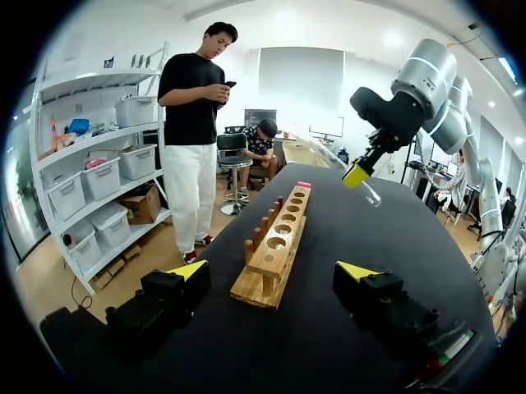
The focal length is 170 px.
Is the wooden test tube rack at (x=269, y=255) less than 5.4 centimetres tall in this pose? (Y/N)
N
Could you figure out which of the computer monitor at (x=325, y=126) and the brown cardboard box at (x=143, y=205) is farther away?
the computer monitor
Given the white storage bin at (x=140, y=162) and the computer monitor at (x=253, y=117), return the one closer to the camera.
the white storage bin
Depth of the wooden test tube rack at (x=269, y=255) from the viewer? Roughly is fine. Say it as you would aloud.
nineteen centimetres
